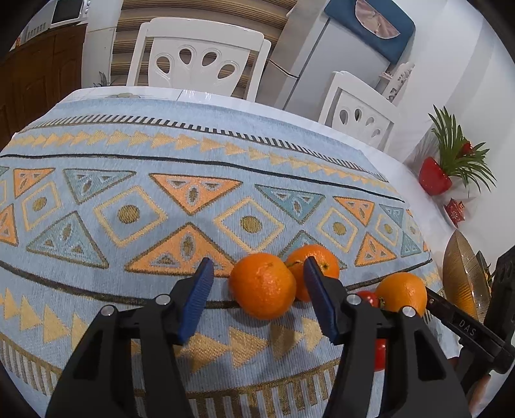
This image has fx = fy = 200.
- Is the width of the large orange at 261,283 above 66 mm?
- no
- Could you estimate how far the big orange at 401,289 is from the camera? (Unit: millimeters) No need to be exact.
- 124 mm
